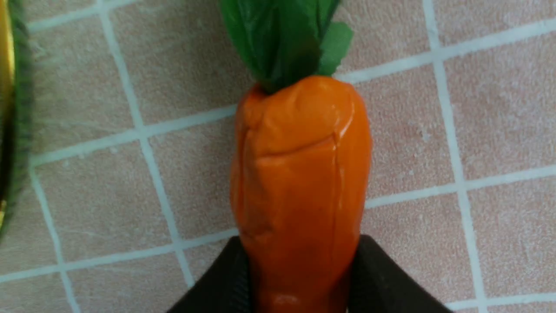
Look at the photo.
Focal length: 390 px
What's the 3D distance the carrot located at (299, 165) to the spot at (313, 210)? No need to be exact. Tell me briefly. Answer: Roughly 11 mm.
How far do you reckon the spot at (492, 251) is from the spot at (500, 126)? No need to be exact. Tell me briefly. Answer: Somewhere around 40 mm.
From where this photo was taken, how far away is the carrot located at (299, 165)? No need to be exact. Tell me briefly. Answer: Somewhere near 88 mm.
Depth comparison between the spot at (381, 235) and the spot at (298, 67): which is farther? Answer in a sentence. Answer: The spot at (381, 235) is further away.
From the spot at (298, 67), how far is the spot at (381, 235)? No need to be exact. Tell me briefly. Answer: approx 67 mm
